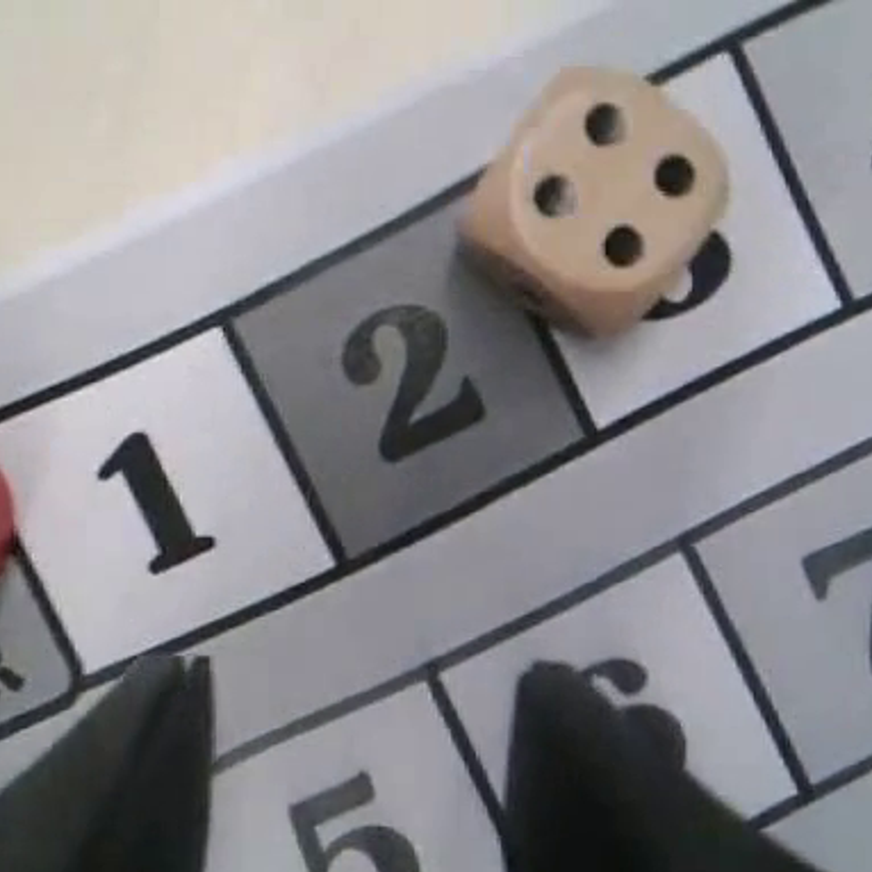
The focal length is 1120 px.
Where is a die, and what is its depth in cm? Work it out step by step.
Pixel: (599, 196)
Endpoints: (511, 138), (688, 265)
Apparent span = sqrt((688 - 511)^2 + (265 - 138)^2) = 218 px
Actual span ≈ 2.9 cm
Depth = focal length * actual span / apparent span = 1120 * 2.9 / 218 = 14.9 cm
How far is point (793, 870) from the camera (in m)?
0.078
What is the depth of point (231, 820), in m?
0.184
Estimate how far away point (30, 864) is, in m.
0.074
